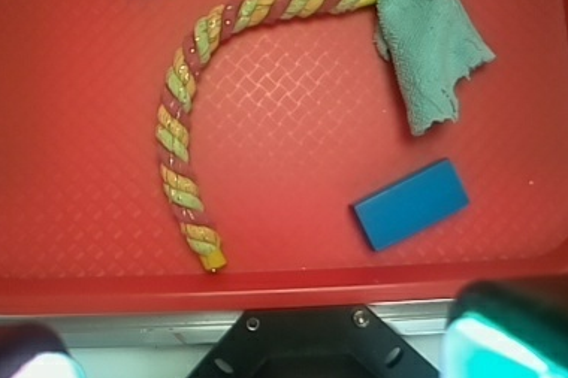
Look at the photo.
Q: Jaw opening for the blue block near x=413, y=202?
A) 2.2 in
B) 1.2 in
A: B
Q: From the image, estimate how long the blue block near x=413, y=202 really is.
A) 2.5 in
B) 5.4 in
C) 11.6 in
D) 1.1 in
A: A
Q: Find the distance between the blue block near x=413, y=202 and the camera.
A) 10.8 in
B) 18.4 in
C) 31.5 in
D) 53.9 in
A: A
